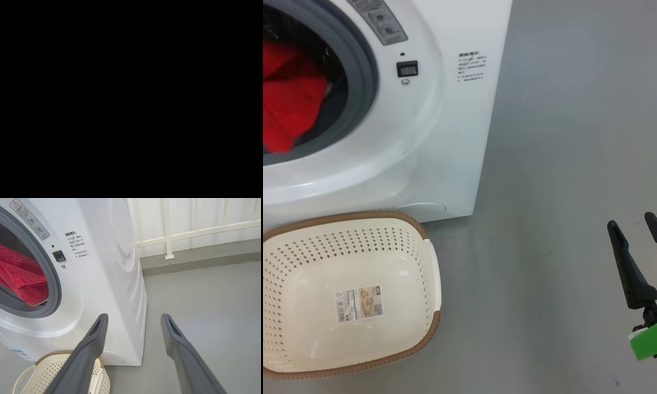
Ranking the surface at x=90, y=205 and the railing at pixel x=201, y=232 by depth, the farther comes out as the railing at pixel x=201, y=232.
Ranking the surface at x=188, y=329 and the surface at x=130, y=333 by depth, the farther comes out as the surface at x=188, y=329.
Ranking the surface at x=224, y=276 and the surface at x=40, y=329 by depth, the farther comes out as the surface at x=224, y=276.
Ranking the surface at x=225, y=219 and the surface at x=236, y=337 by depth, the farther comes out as the surface at x=225, y=219.
